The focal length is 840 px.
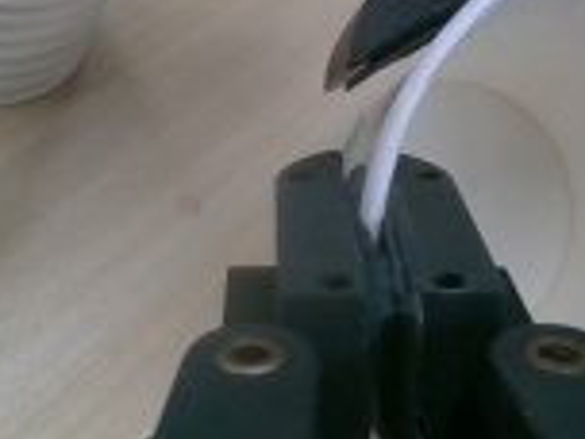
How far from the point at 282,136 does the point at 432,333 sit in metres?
0.168

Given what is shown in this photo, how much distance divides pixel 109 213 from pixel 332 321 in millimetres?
131

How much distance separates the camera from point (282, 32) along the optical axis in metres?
0.260

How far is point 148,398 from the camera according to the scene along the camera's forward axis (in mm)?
171

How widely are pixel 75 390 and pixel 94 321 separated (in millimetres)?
16

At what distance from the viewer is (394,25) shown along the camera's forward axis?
0.102 metres

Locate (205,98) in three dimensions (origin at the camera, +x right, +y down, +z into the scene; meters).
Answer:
(-0.024, -0.033, 0.227)

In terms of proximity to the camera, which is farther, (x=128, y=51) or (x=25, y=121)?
(x=128, y=51)

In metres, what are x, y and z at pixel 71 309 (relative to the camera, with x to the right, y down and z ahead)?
(-0.046, 0.019, 0.174)

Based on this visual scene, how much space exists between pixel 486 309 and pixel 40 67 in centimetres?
14.7

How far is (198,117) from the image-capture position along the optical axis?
0.728ft

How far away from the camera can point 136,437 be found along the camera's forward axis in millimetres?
166

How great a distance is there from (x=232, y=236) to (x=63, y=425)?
64 mm

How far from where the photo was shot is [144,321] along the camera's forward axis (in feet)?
0.593

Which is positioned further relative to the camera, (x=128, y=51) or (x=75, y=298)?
(x=128, y=51)

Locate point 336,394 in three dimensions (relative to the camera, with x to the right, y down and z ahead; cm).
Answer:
(0.4, 1.4, 7.0)

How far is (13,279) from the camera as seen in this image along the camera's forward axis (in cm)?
17.1

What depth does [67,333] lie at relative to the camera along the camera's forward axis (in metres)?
0.171

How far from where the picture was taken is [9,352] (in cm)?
16.3

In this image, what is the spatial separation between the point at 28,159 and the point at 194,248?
0.043 m
